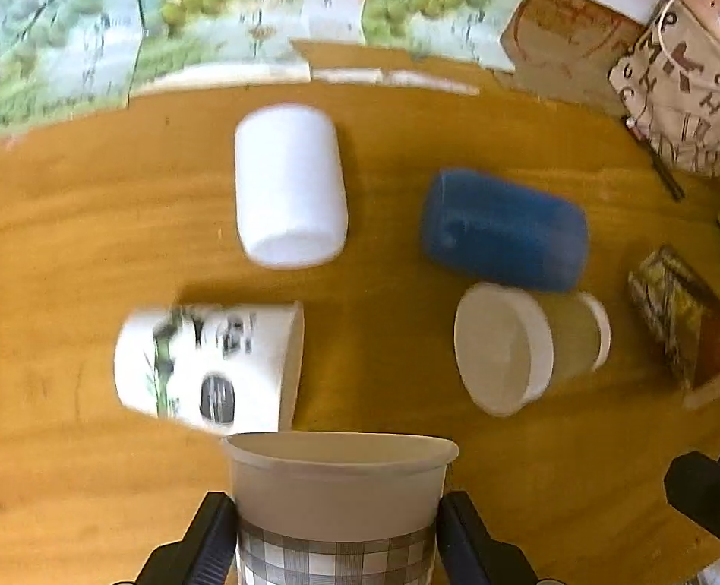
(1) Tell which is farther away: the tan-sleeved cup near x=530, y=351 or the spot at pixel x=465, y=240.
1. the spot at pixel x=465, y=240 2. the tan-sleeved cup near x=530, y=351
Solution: 1
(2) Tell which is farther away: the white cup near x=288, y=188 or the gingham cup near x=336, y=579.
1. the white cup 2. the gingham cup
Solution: 1
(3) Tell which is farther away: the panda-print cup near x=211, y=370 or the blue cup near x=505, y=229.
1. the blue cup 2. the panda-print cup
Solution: 1
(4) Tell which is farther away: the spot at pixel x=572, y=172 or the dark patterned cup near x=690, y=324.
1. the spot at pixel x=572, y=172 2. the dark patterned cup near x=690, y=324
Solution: 1
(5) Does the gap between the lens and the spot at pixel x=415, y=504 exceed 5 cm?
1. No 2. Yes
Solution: 2
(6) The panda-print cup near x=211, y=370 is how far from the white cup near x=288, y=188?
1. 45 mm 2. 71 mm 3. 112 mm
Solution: 3
